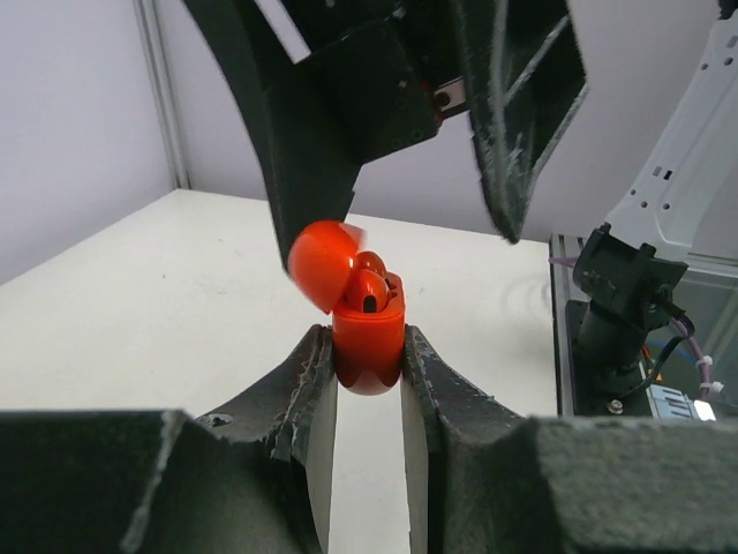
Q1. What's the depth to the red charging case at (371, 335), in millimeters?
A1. 120

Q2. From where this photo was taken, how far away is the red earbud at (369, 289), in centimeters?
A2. 12.0

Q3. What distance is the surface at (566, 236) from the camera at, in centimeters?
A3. 75.8

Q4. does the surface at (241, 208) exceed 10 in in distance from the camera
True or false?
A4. True.

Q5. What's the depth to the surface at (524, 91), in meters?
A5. 0.139

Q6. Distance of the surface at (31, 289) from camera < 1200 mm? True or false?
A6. True.

